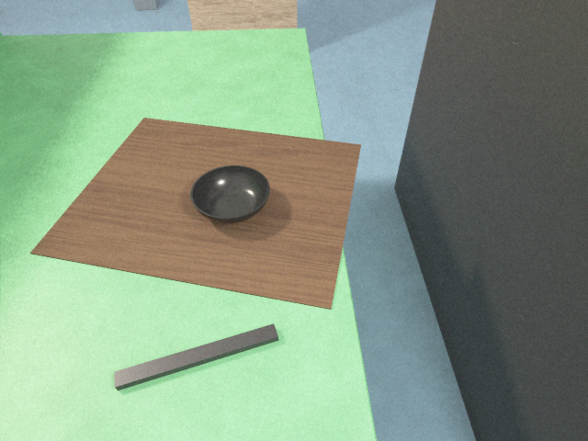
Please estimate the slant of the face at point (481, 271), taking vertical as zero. 0°.
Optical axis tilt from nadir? 44°.
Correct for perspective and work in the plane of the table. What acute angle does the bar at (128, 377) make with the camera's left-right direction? 19°.
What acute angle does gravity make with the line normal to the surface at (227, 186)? 37°.
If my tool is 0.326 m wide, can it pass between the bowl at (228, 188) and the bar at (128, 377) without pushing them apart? No.
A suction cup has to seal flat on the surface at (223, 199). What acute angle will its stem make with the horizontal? 89°.
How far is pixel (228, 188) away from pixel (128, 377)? 0.320 m.
